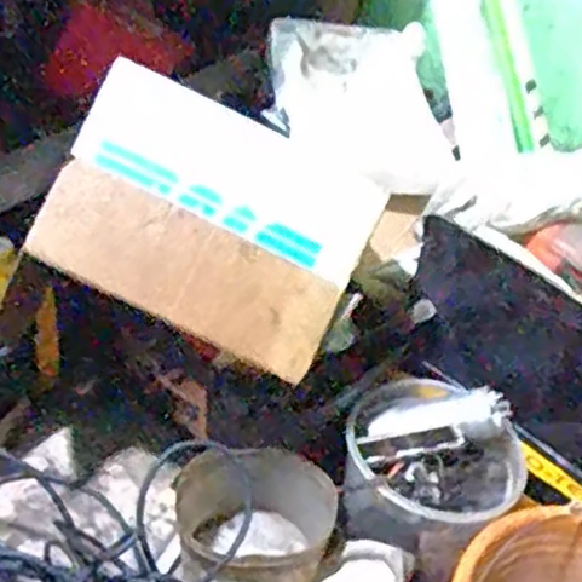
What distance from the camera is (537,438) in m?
0.82

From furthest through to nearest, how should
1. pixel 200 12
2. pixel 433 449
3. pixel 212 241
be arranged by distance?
pixel 200 12 → pixel 433 449 → pixel 212 241

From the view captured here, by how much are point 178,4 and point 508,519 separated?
25.49 inches

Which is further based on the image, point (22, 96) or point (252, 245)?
point (22, 96)

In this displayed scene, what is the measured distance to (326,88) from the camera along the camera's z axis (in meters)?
1.04

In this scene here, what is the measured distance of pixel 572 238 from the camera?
94.0 cm

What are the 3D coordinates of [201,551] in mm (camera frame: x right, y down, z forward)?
(-91, 262, 809)

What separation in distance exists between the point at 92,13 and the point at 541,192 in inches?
20.83

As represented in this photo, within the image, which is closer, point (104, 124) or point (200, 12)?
point (104, 124)

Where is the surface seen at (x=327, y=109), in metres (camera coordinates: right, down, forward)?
(0.044, -0.229, 1.034)

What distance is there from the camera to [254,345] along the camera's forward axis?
0.71 meters

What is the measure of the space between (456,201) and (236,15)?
349mm

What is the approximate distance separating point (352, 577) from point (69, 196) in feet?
1.44

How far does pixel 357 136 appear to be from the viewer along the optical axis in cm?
104.5

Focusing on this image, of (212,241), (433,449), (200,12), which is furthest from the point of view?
(200,12)

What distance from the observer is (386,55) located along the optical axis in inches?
41.33

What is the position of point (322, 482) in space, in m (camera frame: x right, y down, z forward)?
(0.032, 0.205, 0.869)

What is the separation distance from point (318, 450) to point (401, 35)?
535mm

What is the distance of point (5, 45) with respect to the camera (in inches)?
30.12

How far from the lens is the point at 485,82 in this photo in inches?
38.82

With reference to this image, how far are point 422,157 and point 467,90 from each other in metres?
0.10

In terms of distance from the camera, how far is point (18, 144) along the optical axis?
87.5 cm
